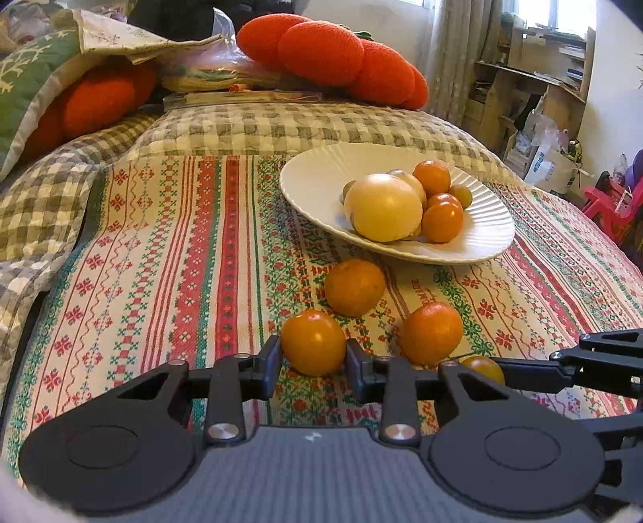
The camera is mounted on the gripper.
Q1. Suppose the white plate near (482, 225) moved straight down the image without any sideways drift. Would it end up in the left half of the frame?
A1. no

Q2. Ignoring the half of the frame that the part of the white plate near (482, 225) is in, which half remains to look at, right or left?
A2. left

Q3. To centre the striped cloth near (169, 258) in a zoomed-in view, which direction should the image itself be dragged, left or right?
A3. right

